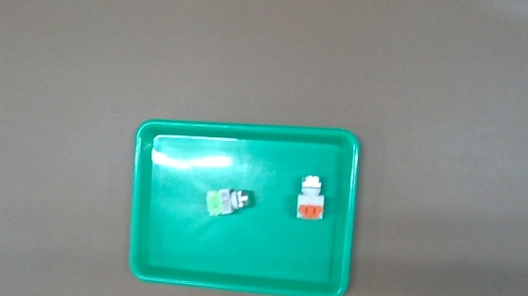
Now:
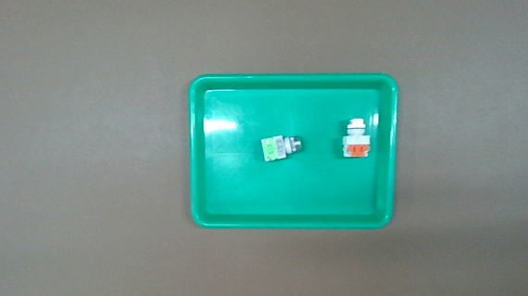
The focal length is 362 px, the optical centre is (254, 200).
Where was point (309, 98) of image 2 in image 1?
[263, 150]
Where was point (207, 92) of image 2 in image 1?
[157, 137]
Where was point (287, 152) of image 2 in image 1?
[233, 207]
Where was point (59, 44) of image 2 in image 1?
[16, 80]
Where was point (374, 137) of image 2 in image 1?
[332, 197]
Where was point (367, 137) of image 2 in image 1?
[322, 198]
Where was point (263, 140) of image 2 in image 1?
[208, 193]
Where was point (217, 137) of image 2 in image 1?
[163, 185]
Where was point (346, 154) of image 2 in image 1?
[298, 214]
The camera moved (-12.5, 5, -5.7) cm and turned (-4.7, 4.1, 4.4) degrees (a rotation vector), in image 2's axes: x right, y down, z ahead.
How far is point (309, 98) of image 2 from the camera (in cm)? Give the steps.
In image 1: (263, 150)
Lens distortion: small
Without the rotation = (263, 150) rotated by (4.7, -4.1, -4.4) degrees = (232, 120)
Parallax in x = 232 - 309 = -77 px
Pixels from centre = 232 - 254 = -22 px
Depth = (focal length * move right - pixels from centre * move ahead) / parallax = (362 * (-12.5) - (-22) * (-5.7)) / (-77) = (-4525 - 125.4) / (-77) = -4650.4 / (-77) = 60.4 cm
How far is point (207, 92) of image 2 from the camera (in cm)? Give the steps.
In image 1: (157, 137)
Lens distortion: small
Without the rotation = (157, 137) rotated by (4.7, -4.1, -4.4) degrees = (121, 113)
Parallax in x = 121 - 207 = -86 px
Pixels from centre = 121 - 254 = -133 px
Depth = (focal length * move right - pixels from centre * move ahead) / parallax = (362 * (-12.5) - (-133) * (-5.7)) / (-86) = (-4525 - 758.1) / (-86) = -5283.1 / (-86) = 61.4 cm
